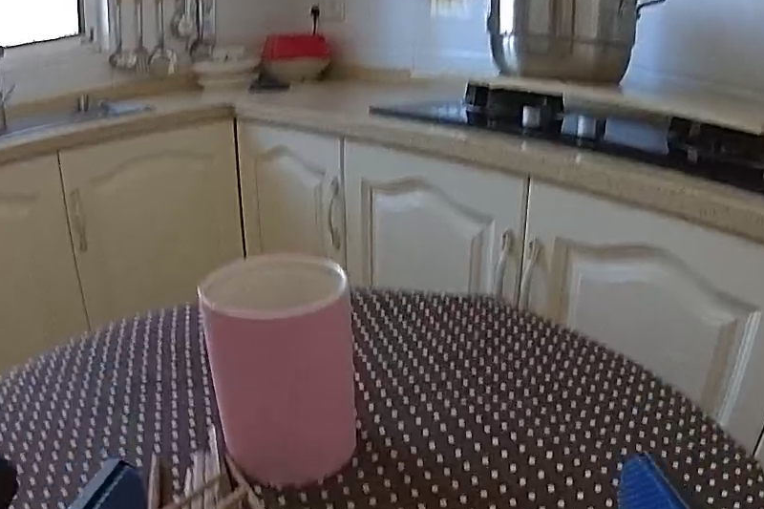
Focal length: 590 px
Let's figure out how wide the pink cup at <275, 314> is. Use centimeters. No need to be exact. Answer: 8 cm.
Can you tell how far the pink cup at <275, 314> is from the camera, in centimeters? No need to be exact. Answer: 28 cm.
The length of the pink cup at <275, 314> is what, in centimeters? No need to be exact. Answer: 13 cm.
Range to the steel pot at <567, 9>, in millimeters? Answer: 865 mm.
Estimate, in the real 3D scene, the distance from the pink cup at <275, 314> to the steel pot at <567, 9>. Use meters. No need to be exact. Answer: 0.84 m.
